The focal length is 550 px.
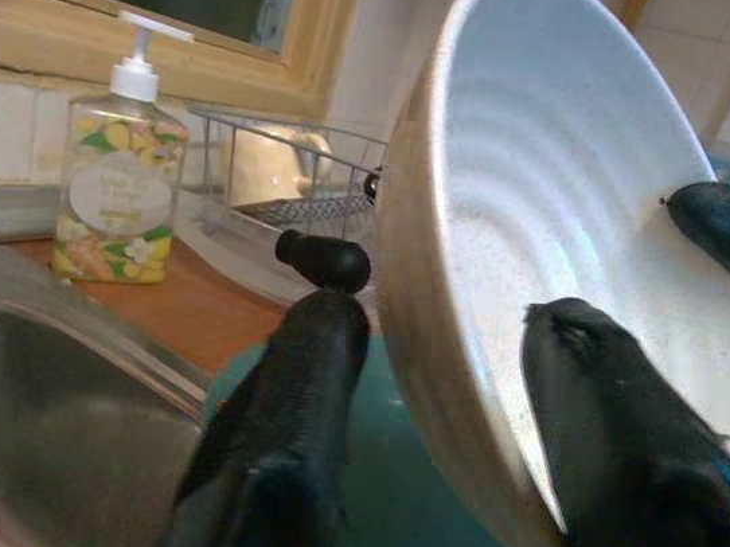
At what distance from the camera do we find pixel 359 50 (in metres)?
0.77

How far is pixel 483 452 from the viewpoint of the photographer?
0.08 m

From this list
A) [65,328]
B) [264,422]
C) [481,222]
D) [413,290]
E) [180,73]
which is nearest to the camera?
[264,422]

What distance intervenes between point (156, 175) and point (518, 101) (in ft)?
0.97

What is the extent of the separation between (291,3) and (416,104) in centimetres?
71.1

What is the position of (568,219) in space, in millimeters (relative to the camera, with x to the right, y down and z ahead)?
(73, -19, 193)

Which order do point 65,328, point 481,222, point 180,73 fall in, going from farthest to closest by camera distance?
point 180,73
point 65,328
point 481,222

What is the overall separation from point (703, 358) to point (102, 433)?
30.9 cm

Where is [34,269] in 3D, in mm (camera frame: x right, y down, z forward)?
(-224, -3, 379)

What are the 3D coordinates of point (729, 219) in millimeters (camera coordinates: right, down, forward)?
(123, -18, 177)

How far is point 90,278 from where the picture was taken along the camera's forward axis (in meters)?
0.40

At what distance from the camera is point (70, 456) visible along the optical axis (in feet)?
1.10

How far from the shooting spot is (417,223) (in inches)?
3.24

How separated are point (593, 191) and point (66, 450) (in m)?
0.33

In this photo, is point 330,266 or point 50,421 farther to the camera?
point 330,266

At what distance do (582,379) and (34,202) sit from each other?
475mm

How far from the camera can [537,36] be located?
0.500 ft

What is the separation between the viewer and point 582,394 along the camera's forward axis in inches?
2.85

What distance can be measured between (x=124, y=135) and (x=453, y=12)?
32.6 centimetres

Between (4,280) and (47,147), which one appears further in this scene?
(47,147)

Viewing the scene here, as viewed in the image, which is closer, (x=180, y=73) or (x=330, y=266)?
(x=330, y=266)

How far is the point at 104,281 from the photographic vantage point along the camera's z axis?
0.40 m

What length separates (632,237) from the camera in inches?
7.73
